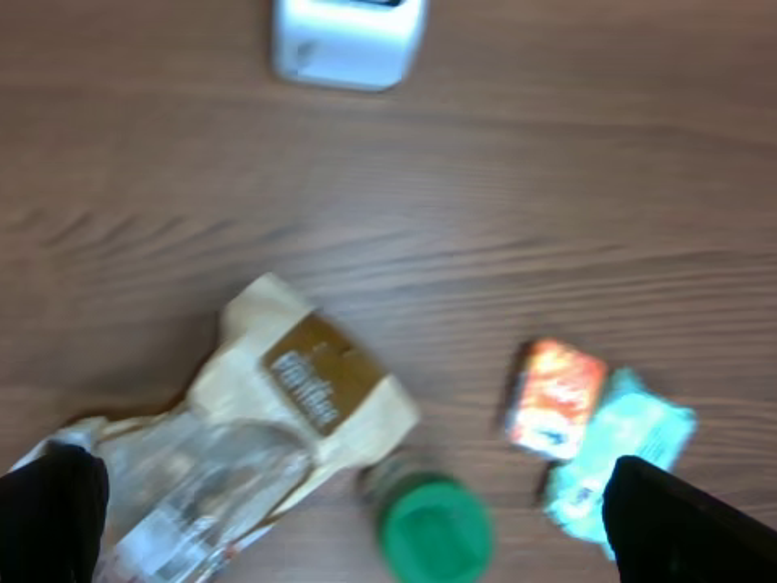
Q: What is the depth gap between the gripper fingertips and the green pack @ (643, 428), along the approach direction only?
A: It's 22.5 cm.
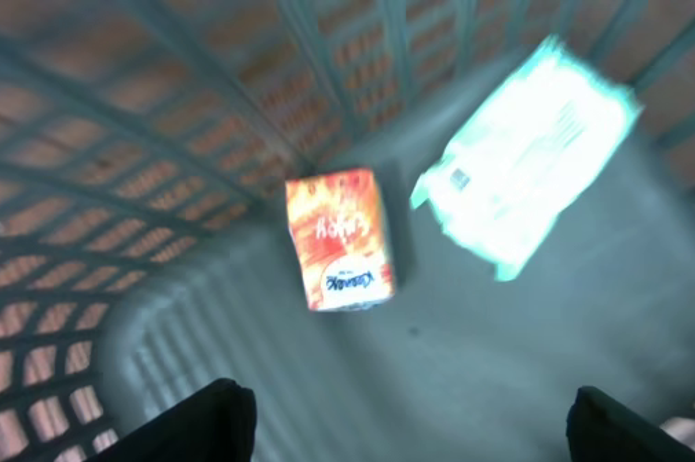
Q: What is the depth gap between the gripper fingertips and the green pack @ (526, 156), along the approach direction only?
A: It's 18.0 cm.
